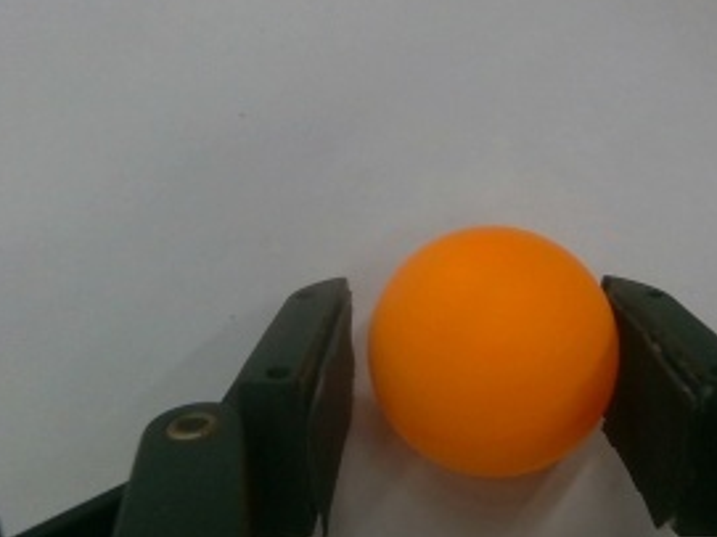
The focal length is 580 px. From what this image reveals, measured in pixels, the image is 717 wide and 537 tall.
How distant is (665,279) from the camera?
12.1 cm

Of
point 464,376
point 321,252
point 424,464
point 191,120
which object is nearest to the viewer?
point 464,376

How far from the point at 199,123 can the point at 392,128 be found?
0.047 meters

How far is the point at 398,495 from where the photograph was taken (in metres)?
0.100

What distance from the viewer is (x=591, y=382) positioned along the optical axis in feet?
0.223

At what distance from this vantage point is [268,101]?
0.490ft

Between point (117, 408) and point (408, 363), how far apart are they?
2.58 inches

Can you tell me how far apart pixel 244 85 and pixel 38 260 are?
6.4cm

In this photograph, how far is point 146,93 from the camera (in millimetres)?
151

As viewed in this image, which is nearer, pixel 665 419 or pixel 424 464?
pixel 665 419

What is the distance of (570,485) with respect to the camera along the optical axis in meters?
0.100

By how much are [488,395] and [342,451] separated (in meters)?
0.040

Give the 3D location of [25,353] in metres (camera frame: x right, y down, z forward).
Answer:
(-0.063, 0.016, 0.116)

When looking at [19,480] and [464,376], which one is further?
[19,480]

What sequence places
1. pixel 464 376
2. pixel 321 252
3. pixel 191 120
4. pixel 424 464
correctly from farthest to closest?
pixel 191 120
pixel 321 252
pixel 424 464
pixel 464 376

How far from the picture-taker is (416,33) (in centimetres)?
16.3

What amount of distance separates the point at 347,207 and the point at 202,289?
1.43 inches

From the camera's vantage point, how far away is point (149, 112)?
14.8 cm

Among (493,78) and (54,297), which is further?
(493,78)

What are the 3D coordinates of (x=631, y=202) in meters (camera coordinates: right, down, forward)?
(0.065, -0.016, 0.132)

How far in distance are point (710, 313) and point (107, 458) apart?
123 mm

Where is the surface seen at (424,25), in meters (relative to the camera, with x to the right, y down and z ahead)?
(0.019, -0.069, 0.164)

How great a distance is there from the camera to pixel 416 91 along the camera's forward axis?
15.1cm
